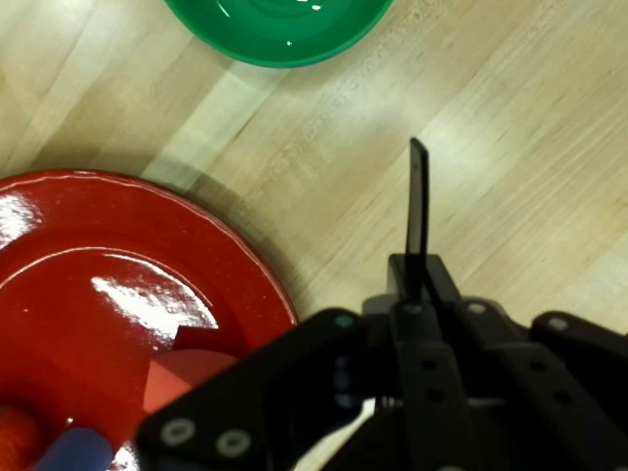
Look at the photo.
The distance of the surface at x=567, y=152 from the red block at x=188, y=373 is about 256 mm.
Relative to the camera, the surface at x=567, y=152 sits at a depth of 277 mm.
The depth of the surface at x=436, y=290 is 140 mm.
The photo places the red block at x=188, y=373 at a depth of 279 mm.
